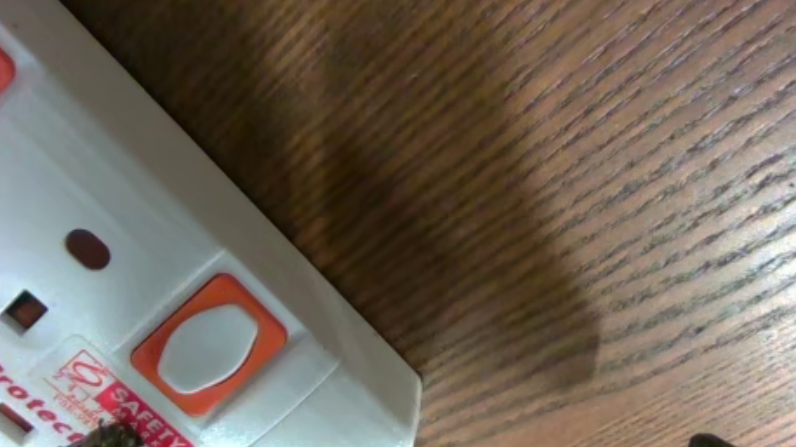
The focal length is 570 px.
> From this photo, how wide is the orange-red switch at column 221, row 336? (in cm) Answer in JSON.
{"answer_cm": 1.6}
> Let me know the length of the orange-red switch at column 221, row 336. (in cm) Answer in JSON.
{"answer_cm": 2.2}
